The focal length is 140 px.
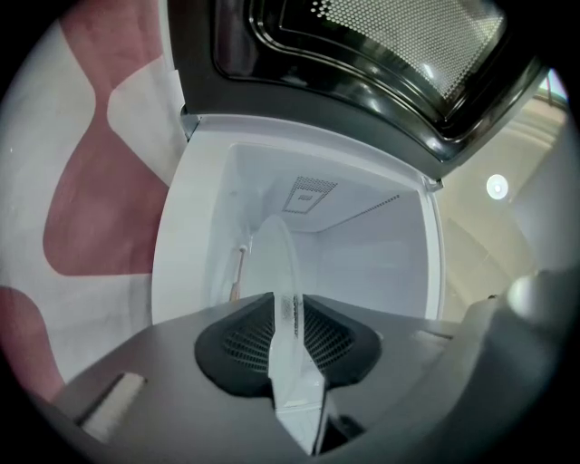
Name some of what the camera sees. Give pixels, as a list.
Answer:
- open door (362, 54)
- clear glass turntable plate (274, 258)

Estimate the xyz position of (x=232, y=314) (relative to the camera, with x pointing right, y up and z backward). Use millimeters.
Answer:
(-34, -51, -73)

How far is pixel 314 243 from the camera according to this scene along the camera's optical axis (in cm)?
33.6

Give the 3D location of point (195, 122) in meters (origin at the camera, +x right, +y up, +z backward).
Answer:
(-0.064, 0.075, -0.069)

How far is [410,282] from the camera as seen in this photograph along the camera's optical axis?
0.339 ft

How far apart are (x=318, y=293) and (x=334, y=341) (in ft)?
0.841

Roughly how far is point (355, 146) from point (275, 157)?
66 mm

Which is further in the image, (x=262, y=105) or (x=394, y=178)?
(x=394, y=178)

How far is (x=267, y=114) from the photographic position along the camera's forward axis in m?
0.068

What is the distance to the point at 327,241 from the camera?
29.1cm

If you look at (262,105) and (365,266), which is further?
(365,266)

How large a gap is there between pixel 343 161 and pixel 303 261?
0.267 m

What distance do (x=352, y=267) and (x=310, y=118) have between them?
20.6 centimetres

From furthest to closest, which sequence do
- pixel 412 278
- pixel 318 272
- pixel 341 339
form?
pixel 318 272 → pixel 412 278 → pixel 341 339

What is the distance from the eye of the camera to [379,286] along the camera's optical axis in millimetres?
145

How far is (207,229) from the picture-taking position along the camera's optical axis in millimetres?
61

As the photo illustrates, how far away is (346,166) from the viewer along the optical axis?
9.3 cm

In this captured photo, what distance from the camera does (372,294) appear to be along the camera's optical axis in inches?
5.99
